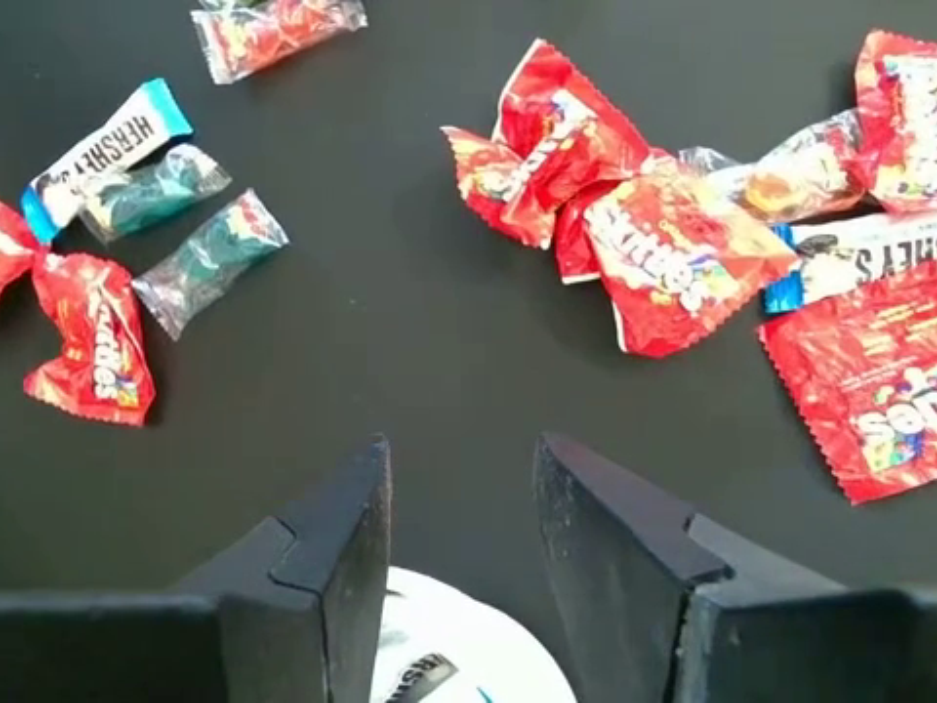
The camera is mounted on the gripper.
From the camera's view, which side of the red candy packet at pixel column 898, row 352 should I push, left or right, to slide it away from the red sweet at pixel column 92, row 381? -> left
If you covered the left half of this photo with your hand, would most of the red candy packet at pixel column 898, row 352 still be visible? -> yes
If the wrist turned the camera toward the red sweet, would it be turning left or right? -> left
